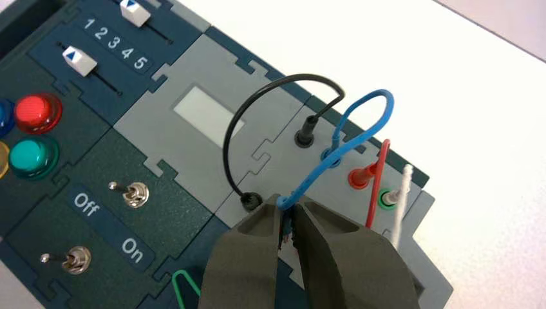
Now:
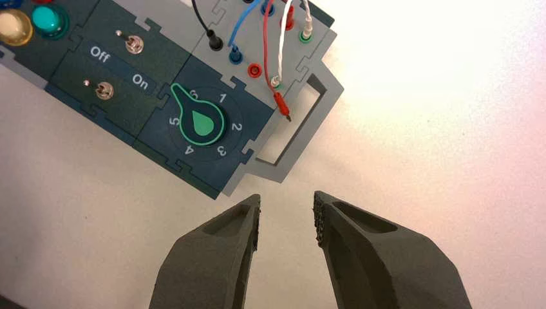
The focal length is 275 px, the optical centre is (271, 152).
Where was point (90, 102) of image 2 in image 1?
[52, 276]
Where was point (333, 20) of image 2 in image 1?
[427, 178]
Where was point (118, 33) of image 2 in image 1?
[115, 181]
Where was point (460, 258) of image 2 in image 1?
out of view
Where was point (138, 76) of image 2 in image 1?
[131, 242]
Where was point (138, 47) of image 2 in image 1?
[141, 199]
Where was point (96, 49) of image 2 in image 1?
[82, 197]
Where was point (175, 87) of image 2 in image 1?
[178, 275]
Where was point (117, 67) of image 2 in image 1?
[105, 225]
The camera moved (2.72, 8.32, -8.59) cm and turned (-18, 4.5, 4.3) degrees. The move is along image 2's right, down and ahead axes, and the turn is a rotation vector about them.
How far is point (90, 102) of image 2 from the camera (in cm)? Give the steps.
In image 1: (52, 276)
Lens distortion: small
With the camera's turn undone = (52, 276) rotated by (18, -4.5, -4.3) degrees = (45, 203)
Parallax in y = 203 − 102 = 101 px
Pixels from centre = 203 − 152 = 51 px
Depth = (focal length × move down − pixels from centre × move ahead) ÷ parallax = (275 × 8.32 − 51 × (-8.59)) ÷ 101 = (2288 − (-438.09)) ÷ 101 = 2726.09 ÷ 101 = 27.0 cm
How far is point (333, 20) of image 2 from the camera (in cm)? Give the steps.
In image 1: (427, 178)
Lens distortion: small
With the camera's turn undone = (427, 178) rotated by (18, -4.5, -4.3) degrees = (401, 80)
Parallax in x = 401 − 333 = 68 px
Pixels from centre = 401 − 271 = 130 px
Depth = (focal length × move right − pixels from centre × move ahead) ÷ parallax = (275 × 2.72 − 130 × (-8.59)) ÷ 68 = (748 − (-1116.7)) ÷ 68 = 1864.7 ÷ 68 = 27.4 cm
